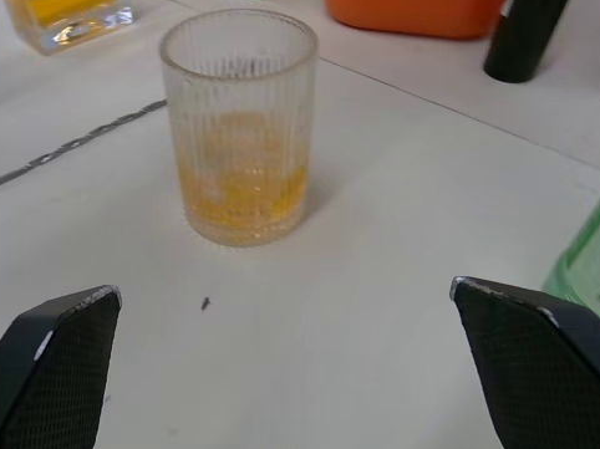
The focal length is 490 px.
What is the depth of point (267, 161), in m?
0.221
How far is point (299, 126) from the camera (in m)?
0.219
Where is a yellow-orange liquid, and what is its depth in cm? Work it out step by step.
Position in the image: (244, 177)
Edge pixels: (181, 177), (306, 177)
Size in pixels = 306 − 181 = 125 px
Actual size ≈ 6.3 cm
Depth = focal length × actual size ÷ size in pixels = 490 × 6.3 ÷ 125 = 24.7 cm
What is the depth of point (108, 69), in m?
0.388
